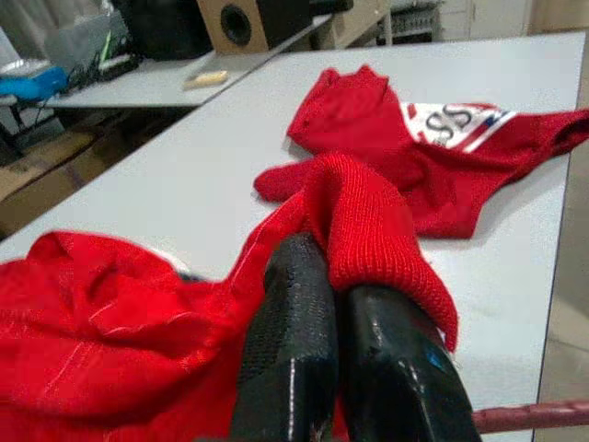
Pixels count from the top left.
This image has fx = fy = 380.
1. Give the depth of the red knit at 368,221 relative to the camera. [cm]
7.2
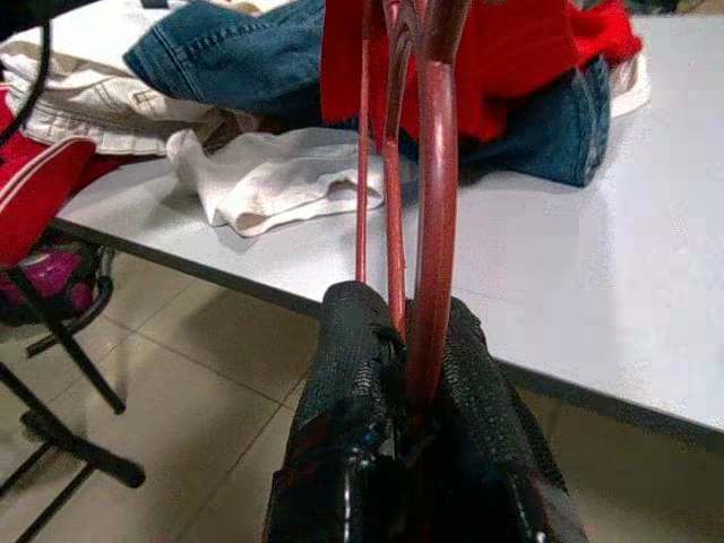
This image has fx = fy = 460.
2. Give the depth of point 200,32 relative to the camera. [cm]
34.0
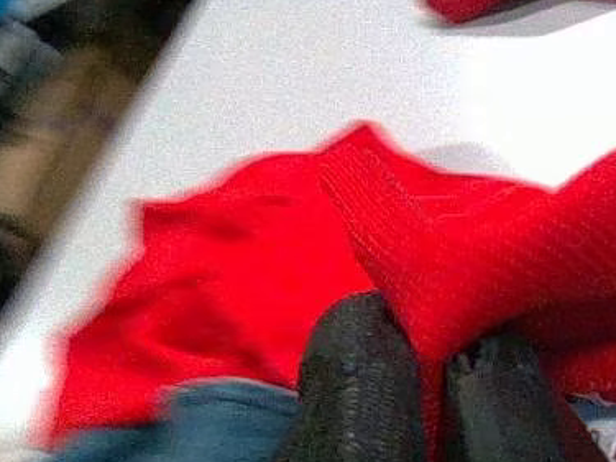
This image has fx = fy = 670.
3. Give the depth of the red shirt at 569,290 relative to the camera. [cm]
7.3
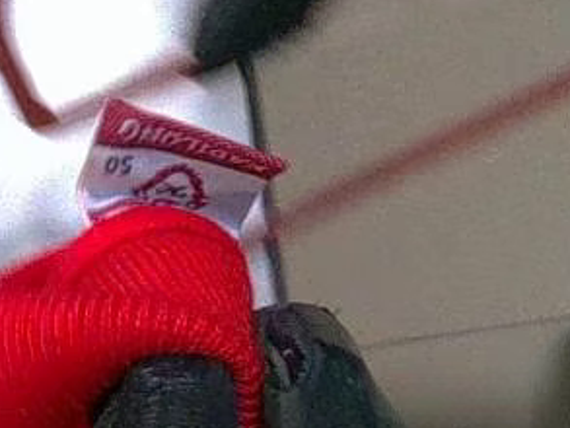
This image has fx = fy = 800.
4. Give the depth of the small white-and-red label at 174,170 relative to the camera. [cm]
10.4
